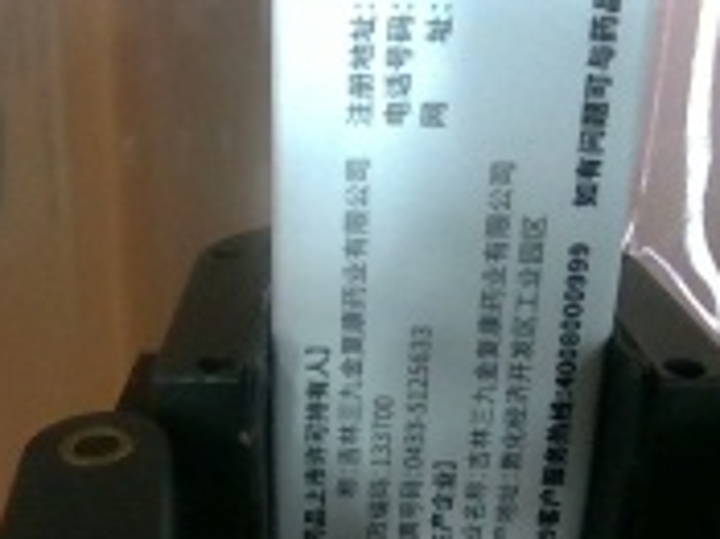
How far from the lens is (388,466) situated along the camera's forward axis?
85 millimetres

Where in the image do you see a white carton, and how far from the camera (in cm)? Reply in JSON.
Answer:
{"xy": [466, 84], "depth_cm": 7.4}

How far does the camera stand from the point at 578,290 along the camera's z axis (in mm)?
80

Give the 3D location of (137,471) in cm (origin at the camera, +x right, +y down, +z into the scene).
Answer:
(-1.7, 1.6, 6.8)

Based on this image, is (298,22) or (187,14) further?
(187,14)

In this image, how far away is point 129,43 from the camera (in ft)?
0.494

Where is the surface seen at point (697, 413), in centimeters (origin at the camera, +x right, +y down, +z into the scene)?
(2.8, 1.2, 7.6)

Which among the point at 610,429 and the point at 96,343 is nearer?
the point at 610,429

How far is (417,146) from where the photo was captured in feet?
0.247

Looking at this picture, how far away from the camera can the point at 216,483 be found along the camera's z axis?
77 millimetres

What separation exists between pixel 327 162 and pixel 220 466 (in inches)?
1.08

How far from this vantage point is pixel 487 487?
3.36 inches

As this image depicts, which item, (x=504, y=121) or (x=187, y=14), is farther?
(x=187, y=14)

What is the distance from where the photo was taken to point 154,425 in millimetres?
74

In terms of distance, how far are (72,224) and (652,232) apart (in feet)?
0.355

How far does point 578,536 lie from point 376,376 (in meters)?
0.026

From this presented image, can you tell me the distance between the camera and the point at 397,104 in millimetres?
74

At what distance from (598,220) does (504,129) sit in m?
0.012
